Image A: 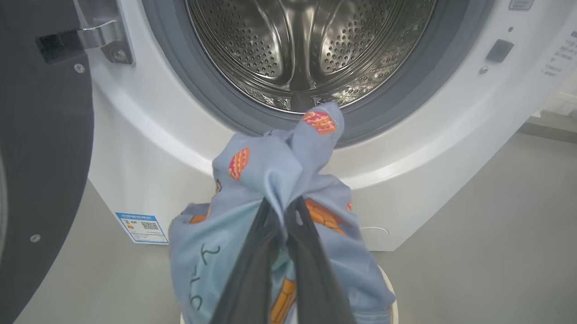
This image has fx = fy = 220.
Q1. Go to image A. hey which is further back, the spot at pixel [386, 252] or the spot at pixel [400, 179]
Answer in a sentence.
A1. Of the spot at pixel [386, 252] and the spot at pixel [400, 179], the more remote from the camera is the spot at pixel [386, 252].

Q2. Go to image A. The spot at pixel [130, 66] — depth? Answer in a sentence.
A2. The range from the camera to the spot at pixel [130, 66] is 21.8 cm.

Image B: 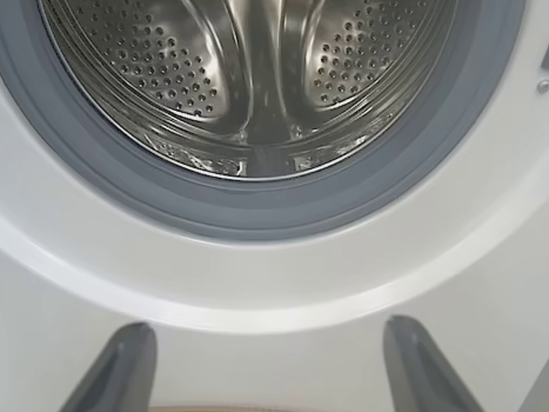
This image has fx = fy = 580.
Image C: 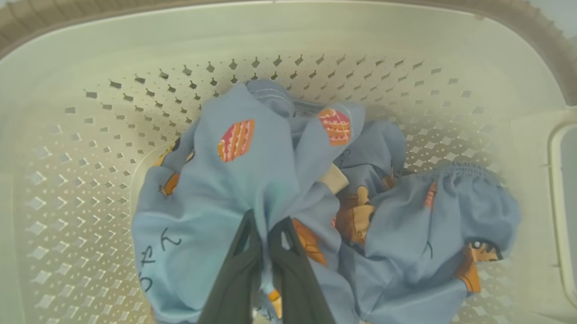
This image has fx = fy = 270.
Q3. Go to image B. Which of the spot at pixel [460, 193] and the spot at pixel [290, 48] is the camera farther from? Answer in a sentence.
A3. Of the spot at pixel [460, 193] and the spot at pixel [290, 48], the one farther from the camera is the spot at pixel [290, 48].

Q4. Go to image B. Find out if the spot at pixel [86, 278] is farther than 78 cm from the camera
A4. nope

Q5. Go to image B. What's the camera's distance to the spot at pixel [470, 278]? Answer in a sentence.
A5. The camera is separated from the spot at pixel [470, 278] by 44.4 cm.

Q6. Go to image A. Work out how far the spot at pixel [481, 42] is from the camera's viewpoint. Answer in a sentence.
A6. The spot at pixel [481, 42] appears at a camera distance of 22.3 cm.

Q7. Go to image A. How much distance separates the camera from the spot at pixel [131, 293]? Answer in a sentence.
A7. The camera depth at the spot at pixel [131, 293] is 40.7 cm.

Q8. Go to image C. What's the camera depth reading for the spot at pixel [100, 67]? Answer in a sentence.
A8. The estimated depth of the spot at pixel [100, 67] from the camera is 11.2 cm.

